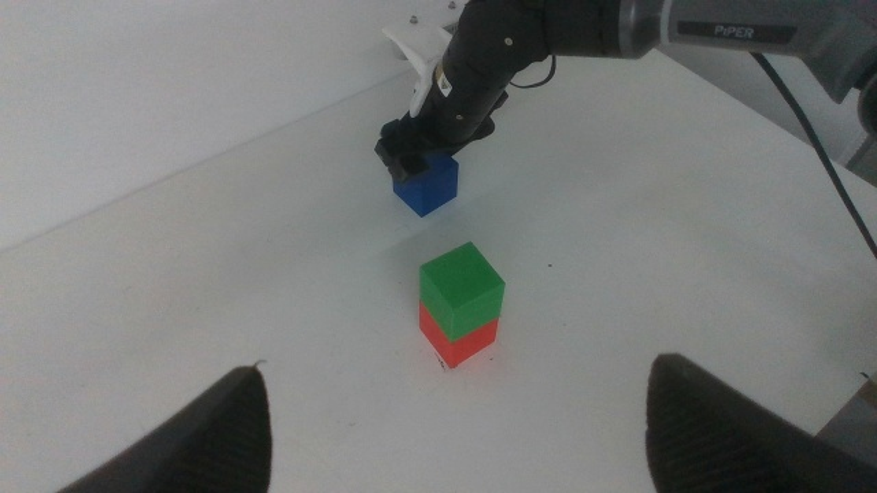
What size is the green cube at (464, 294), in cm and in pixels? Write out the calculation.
True size ~ 6.6 cm
Edges: (442, 255), (481, 325)
Size in the image = sqrt((481 - 442)**2 + (325 - 255)**2) = 80 px
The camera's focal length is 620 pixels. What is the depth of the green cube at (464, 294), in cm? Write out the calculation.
Depth = focal length * true size / size in the image = 620 * 6.6 / 80 = 51.1 cm
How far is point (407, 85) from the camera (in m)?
0.777
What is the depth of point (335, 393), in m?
0.537
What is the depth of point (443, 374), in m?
0.545
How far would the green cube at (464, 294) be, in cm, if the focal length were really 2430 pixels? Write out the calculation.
Depth = focal length * true size / size in the image = 2430 * 6.6 / 80 = 200.5 cm
